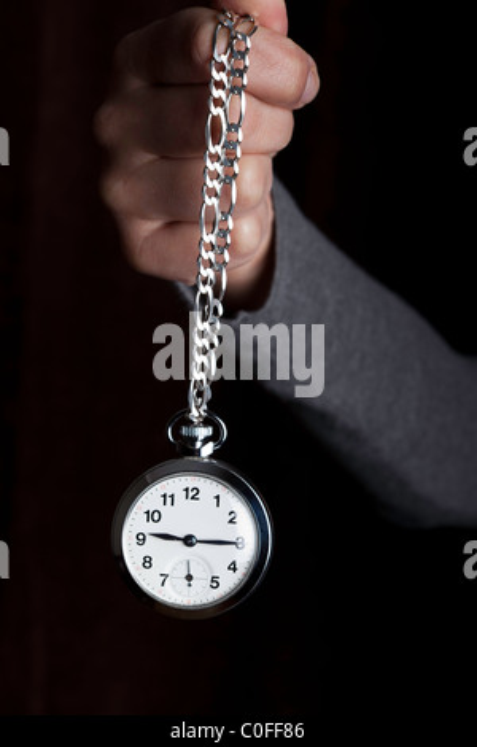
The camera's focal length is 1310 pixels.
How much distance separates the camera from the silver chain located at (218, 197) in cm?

39.9 centimeters, roughly.

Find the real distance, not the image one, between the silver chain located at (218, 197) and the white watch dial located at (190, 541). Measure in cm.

roughly 10.5 centimeters

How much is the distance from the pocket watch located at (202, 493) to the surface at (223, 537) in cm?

The distance is about 1.5 centimeters.

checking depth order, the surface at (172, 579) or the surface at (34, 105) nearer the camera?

The surface at (172, 579) is closest.

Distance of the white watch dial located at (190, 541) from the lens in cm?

The camera is 39.7 centimeters from the white watch dial located at (190, 541).

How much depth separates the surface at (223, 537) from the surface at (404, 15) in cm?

Roughly 16.9 centimeters.

